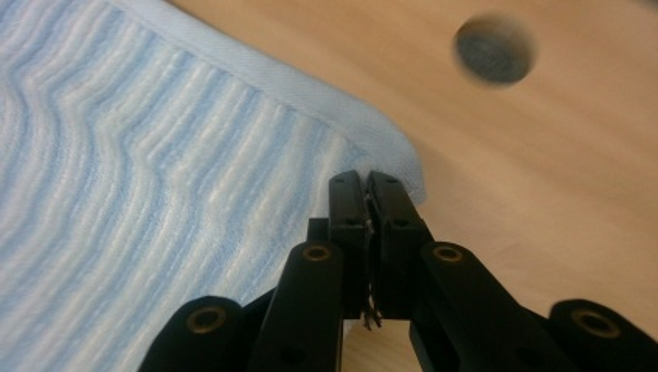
What's the camera's distance to the point at (109, 93) in m? No need to be exact.
0.18 metres
depth of the point at (149, 126)
I need it in m. No need to be exact.
0.17 metres
The point at (486, 334) further away than the point at (59, 357)?
no
which of the point at (325, 107) and the point at (328, 279) does the camera see from farther away
the point at (325, 107)
